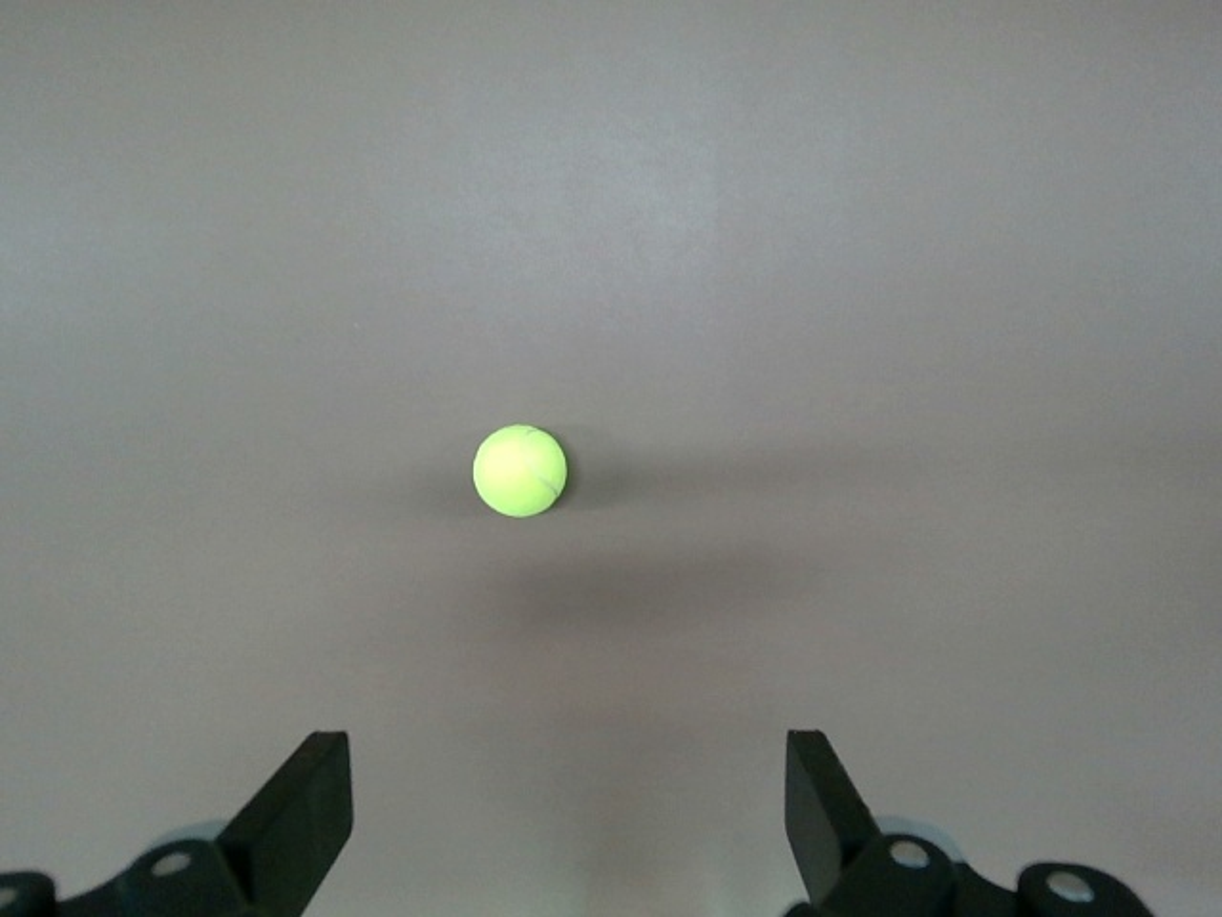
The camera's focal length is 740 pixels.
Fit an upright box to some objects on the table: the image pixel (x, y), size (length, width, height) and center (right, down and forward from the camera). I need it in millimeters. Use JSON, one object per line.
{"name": "yellow-green tennis ball", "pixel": [520, 470], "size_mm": [62, 58, 47], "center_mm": [-63, 6, 527]}

